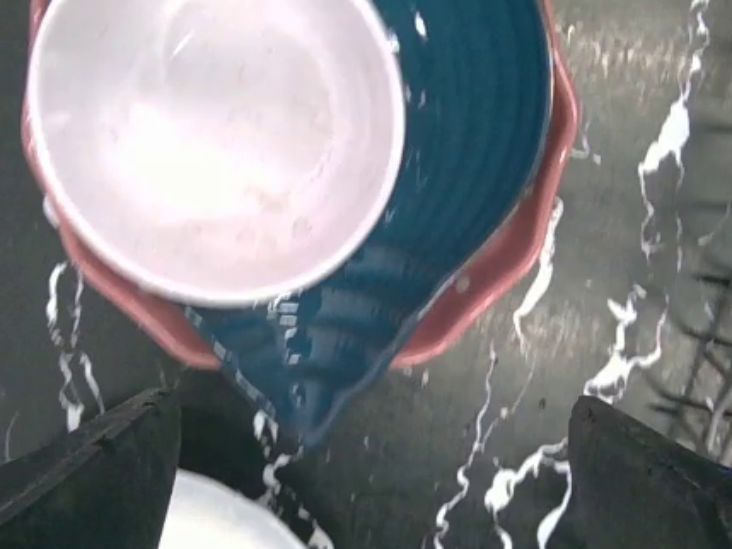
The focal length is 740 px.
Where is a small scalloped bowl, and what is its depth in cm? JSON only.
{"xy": [504, 261], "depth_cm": 27.3}
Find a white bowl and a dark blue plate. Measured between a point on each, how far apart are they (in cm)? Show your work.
White bowl: pixel (217, 104), depth ≈ 22.2 cm
Dark blue plate: pixel (307, 346), depth ≈ 27.0 cm
Offset in the image plane ≈ 7.8 cm
Depth offset = 27.0 − 22.2 = 4.8 cm
Distance = √(offset in the image plane² + depth offset²) = √(7.8² + 4.8²) = 9.2 cm
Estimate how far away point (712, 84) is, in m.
0.269
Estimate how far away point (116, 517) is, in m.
0.115
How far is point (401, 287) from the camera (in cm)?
25.8
